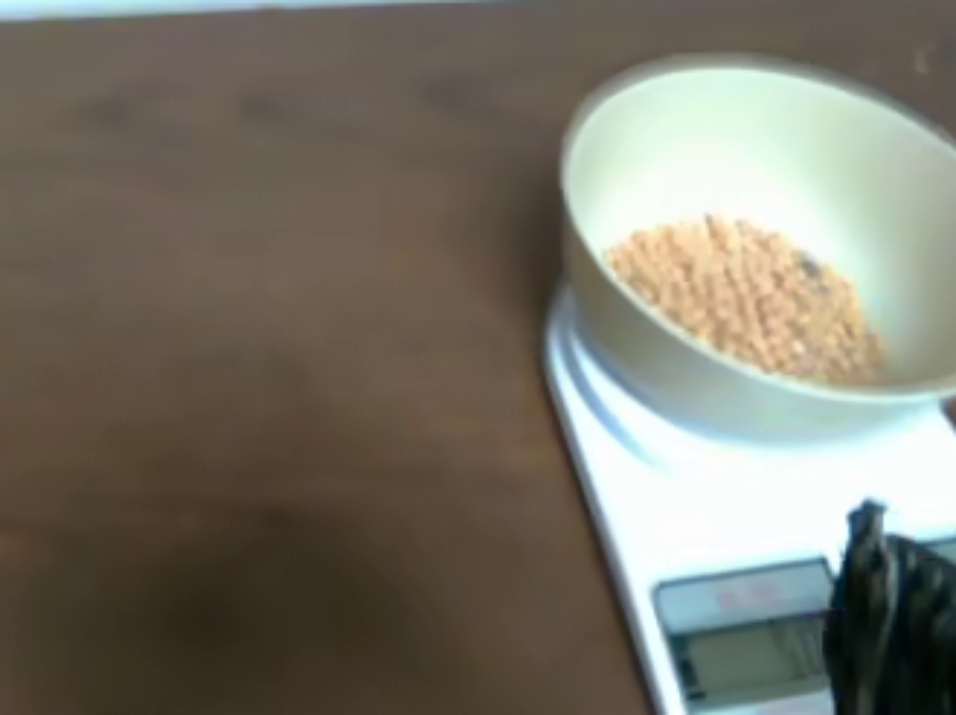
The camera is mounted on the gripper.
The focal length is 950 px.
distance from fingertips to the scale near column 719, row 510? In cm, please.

27.8 cm.

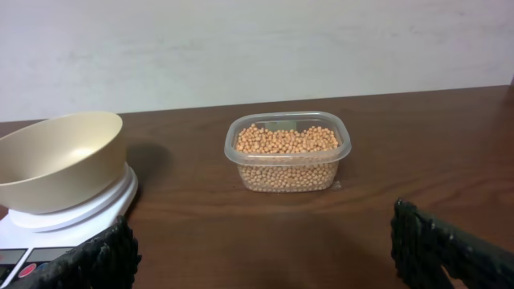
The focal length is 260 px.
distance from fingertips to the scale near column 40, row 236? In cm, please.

32.4 cm.

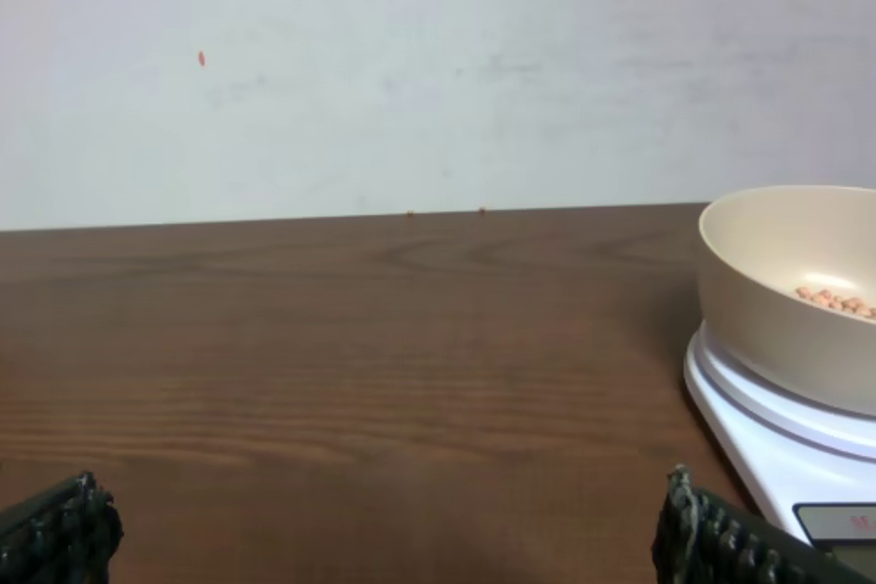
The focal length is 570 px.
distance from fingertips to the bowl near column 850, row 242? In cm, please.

39.0 cm.

